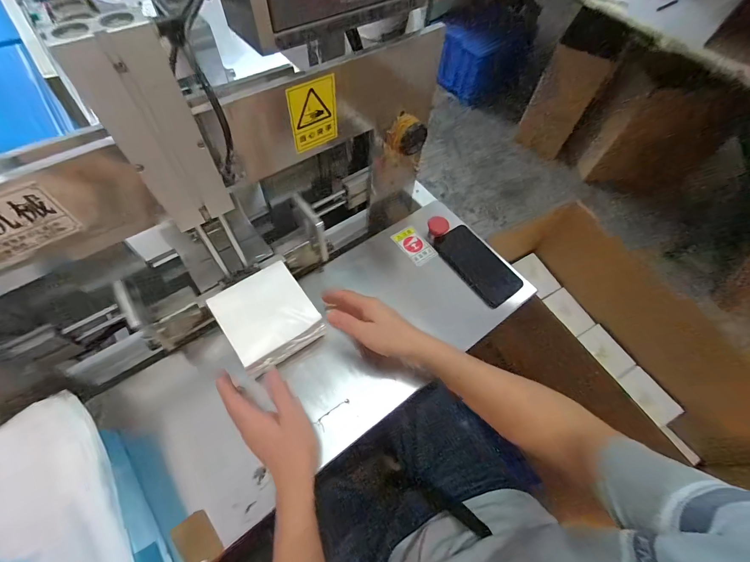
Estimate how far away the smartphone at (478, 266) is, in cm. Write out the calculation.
Edges: (447, 232), (510, 297)
Physical span parallel to the image plane ≈ 16.1 cm
Apparent span = √((510 − 447)² + (297 − 232)²) = 91 px
Focal length ≈ 330 px
Distance = focal length × physical span ÷ apparent span = 330 × 16.1 ÷ 91 = 58.4 cm
